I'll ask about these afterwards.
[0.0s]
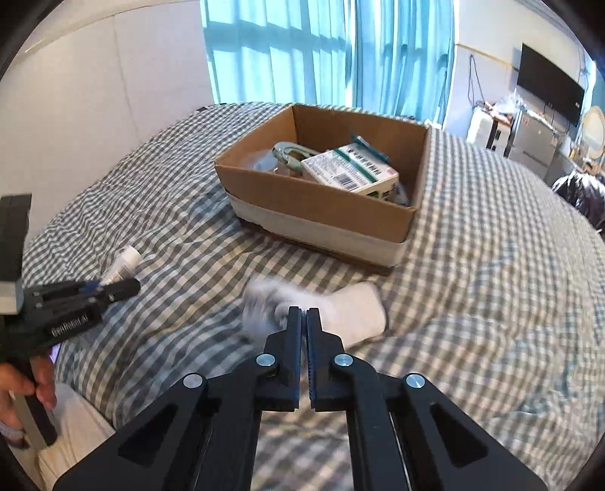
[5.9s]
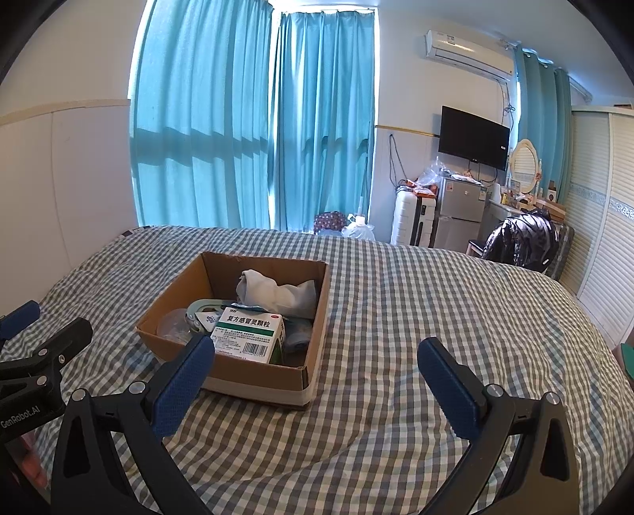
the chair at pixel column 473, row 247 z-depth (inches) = 54
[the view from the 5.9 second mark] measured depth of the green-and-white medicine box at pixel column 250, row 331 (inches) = 10
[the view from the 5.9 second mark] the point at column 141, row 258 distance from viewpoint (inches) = 21
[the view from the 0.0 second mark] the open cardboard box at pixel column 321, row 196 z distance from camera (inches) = 8
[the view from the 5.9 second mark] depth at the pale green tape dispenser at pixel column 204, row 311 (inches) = 12
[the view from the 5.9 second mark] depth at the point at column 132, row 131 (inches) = 24
